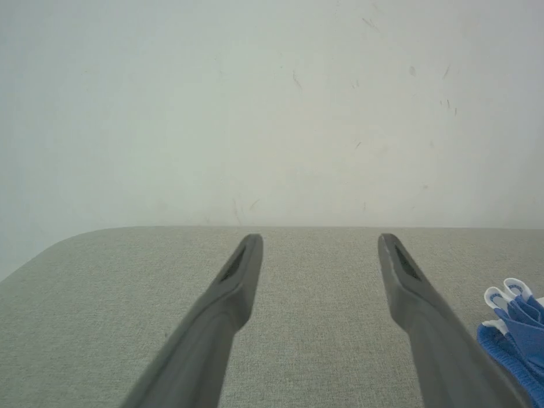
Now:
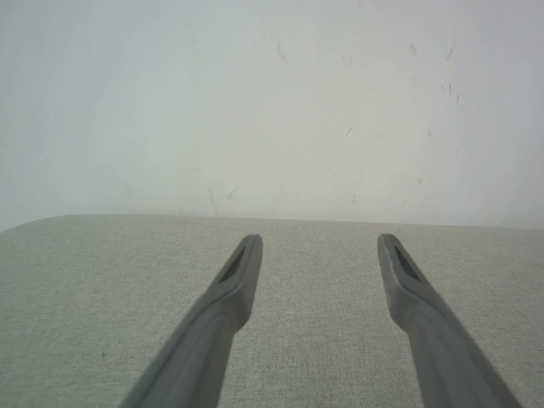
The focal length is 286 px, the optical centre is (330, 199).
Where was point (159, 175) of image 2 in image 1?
[182, 191]
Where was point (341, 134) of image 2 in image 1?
[348, 147]
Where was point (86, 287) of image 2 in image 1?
[128, 290]
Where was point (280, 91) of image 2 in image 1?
[291, 111]
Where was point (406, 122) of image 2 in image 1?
[407, 134]
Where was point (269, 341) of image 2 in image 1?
[295, 327]
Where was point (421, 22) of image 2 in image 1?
[416, 44]
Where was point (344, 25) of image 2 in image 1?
[347, 49]
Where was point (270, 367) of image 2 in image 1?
[298, 347]
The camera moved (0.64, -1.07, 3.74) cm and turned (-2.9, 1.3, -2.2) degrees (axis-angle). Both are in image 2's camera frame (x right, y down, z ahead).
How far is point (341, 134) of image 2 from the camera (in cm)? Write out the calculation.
Same point in image 1: (348, 147)
Lens distortion: small
Without the rotation = (348, 147) rotated by (2.9, -1.3, 2.2) degrees = (344, 133)
Parallax in x = 344 − 341 = 3 px, too small to triangulate
Depth ≈ 50.2 cm
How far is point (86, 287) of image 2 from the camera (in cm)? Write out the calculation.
Same point in image 1: (128, 290)
Lens distortion: too large to triangulate
Depth ≈ 27.6 cm
